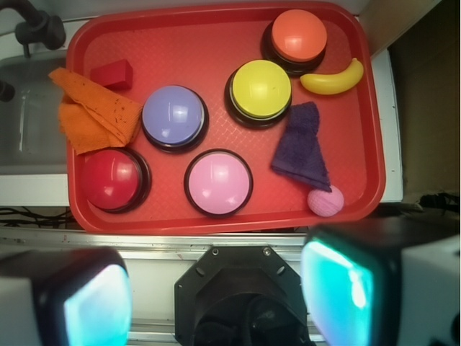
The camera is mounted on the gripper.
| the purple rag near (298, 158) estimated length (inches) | 3.6 |
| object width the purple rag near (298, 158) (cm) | 5.3 |
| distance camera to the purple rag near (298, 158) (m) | 0.291 |
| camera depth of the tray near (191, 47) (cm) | 32.2 |
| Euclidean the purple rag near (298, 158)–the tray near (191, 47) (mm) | 210 |
